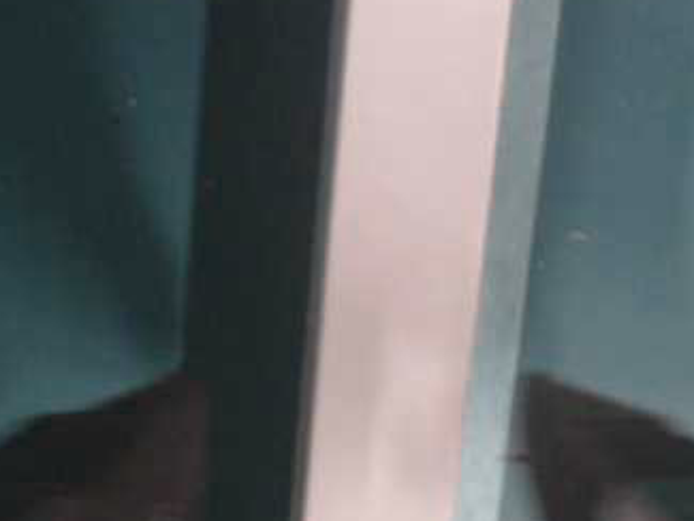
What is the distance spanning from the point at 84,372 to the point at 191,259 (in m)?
0.018

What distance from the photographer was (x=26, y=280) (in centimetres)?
15.8

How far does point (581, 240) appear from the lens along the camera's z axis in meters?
0.157

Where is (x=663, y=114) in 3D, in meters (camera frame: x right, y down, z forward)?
(0.036, -0.017, 0.155)

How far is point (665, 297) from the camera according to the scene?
15.8 centimetres

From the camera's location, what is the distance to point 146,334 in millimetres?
159

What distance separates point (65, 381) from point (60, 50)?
0.125ft

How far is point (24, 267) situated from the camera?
15.8 centimetres

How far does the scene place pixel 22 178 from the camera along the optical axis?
157 mm

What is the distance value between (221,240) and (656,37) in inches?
2.14

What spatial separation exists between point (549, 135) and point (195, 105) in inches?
1.59

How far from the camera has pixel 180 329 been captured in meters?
0.159

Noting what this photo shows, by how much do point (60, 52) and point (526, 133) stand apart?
5.3 cm

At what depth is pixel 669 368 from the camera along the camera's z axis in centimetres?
15.9

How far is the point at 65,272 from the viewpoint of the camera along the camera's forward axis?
0.158 metres

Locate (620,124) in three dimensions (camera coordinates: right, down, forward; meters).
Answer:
(0.031, -0.015, 0.155)

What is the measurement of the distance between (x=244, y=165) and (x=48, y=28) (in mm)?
27

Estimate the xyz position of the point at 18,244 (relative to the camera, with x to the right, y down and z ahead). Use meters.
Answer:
(-0.038, -0.002, 0.157)
